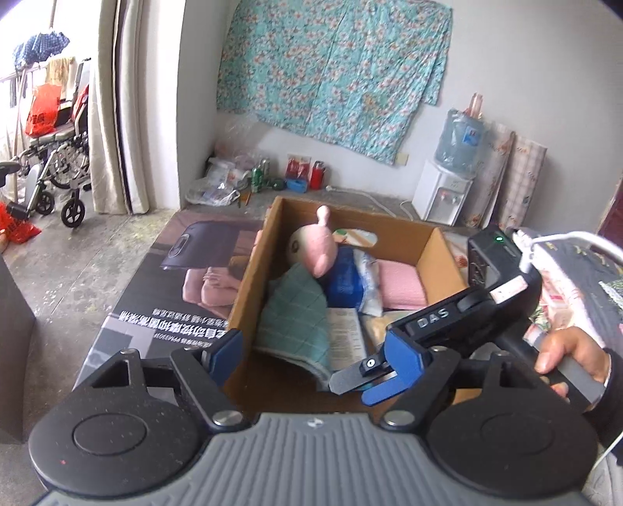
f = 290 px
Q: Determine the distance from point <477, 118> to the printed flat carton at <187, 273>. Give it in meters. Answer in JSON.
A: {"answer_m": 1.770}
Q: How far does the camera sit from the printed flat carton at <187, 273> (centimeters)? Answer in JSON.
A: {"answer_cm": 53.9}
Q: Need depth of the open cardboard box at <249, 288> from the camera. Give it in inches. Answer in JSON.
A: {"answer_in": 12.2}
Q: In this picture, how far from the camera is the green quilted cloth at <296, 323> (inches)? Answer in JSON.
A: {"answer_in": 14.8}
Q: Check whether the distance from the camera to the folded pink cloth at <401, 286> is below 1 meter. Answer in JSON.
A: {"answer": true}
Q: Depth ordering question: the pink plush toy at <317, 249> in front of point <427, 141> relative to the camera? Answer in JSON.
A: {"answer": true}
